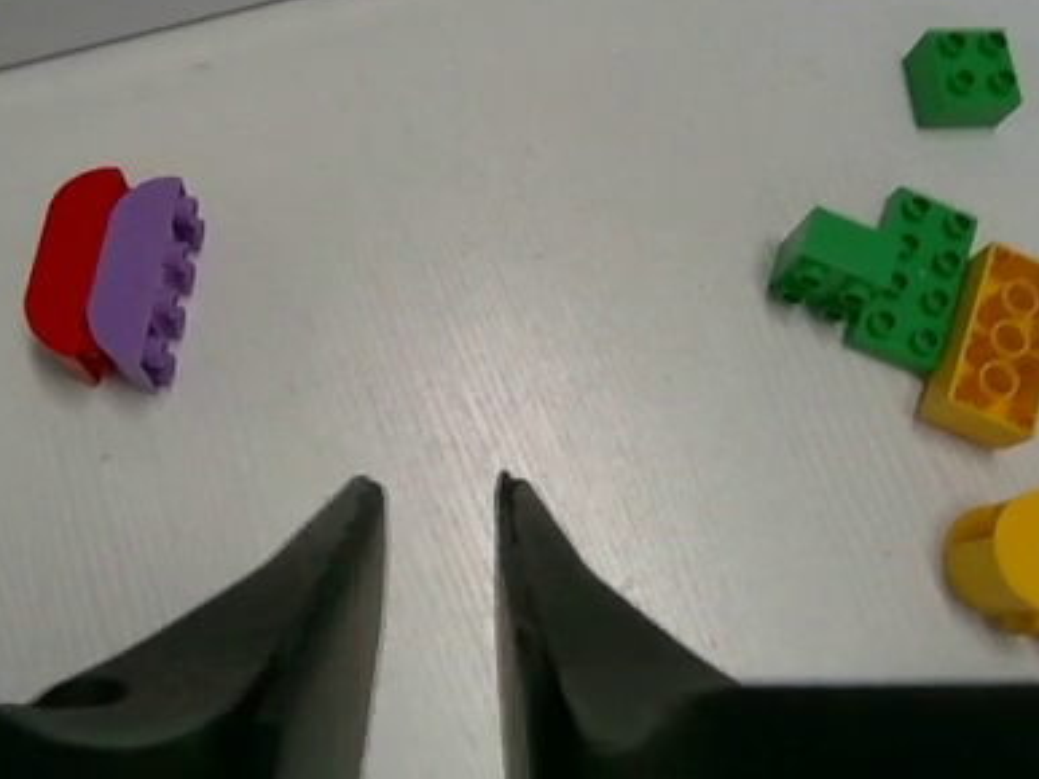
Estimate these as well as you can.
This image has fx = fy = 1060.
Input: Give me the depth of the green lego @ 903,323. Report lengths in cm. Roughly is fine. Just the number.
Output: 36
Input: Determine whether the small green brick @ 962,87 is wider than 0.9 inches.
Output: Yep
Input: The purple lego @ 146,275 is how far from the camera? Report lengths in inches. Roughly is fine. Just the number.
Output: 13
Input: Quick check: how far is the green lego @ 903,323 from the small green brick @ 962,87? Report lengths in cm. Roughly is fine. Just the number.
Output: 9
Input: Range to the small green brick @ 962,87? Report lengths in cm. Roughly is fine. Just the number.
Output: 38
